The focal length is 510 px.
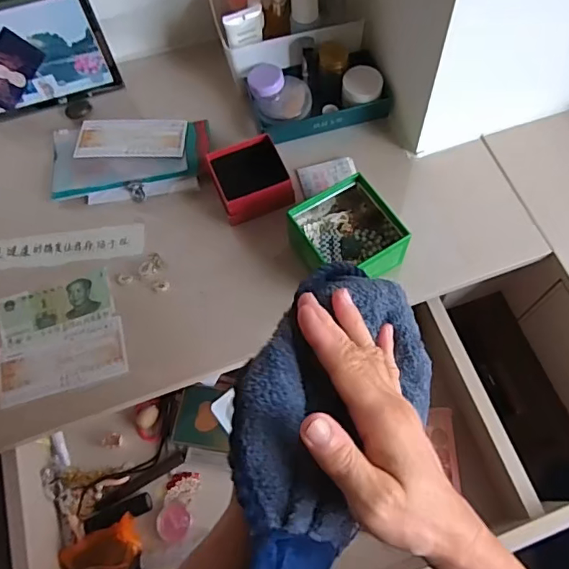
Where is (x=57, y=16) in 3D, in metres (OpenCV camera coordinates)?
(-0.292, -0.347, 0.677)

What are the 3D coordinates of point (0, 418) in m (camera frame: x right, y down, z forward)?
(-0.305, 0.144, 0.581)

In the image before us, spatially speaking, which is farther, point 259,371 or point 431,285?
point 431,285

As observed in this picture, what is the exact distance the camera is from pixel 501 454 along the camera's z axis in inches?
22.09

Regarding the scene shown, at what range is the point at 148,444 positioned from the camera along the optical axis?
0.682m

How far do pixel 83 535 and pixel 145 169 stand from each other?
45.6 centimetres

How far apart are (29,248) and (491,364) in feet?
2.875

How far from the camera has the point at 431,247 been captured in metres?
0.653

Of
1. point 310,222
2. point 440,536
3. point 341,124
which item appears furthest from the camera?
point 341,124

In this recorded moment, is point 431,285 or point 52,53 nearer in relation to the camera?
point 431,285

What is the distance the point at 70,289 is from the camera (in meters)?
0.636

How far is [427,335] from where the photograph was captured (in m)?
0.639

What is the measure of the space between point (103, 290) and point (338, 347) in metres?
0.426

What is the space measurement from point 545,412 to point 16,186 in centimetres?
104.7

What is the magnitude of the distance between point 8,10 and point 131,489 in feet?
2.034

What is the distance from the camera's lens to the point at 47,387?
0.587m

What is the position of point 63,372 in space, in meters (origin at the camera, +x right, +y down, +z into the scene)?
(-0.244, 0.097, 0.589)

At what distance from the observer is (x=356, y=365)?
0.925 feet

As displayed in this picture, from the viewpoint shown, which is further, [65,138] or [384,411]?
[65,138]

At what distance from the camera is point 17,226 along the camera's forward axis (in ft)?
2.776

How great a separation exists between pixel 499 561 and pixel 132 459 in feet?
1.668

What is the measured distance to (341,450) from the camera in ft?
0.842

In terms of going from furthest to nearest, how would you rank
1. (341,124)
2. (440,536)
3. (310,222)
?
1. (341,124)
2. (310,222)
3. (440,536)
